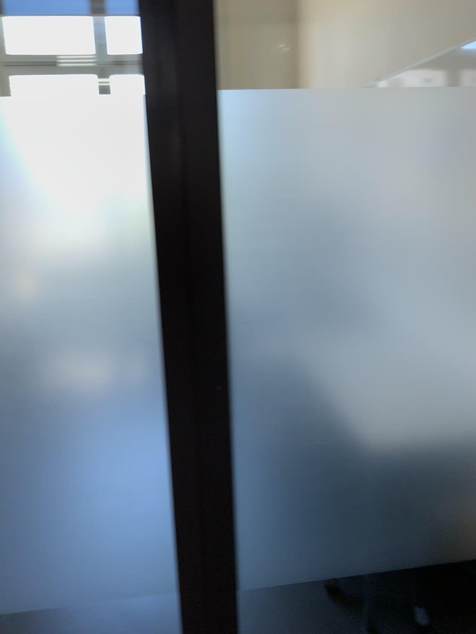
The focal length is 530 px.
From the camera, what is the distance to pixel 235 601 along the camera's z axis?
1368 mm

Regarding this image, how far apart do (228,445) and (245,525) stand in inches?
9.6

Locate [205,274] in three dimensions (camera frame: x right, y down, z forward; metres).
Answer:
(-0.07, -0.08, 1.18)

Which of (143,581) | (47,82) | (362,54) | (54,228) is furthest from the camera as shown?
(362,54)

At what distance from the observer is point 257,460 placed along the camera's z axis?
1.32 meters

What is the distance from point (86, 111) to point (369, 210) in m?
0.64

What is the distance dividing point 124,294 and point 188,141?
0.36 meters

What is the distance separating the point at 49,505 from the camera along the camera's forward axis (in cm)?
131

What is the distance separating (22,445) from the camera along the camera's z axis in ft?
4.14

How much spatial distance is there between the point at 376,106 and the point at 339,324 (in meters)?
0.49

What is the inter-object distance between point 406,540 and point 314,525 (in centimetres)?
26

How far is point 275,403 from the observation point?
4.21ft

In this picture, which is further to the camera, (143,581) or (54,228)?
(143,581)

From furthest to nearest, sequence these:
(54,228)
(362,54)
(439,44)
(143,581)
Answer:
(362,54) > (439,44) > (143,581) > (54,228)

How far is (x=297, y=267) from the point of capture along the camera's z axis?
121 cm

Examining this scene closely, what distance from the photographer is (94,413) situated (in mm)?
1266

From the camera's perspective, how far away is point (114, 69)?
1067 millimetres

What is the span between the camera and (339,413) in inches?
51.7

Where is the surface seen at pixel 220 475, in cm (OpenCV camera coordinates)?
(-4, 40, 129)

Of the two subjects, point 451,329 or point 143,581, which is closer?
point 451,329

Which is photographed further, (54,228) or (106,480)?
(106,480)

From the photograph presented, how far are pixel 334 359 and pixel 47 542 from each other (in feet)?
2.78

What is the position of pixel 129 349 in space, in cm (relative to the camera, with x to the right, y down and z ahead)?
(-25, 9, 123)
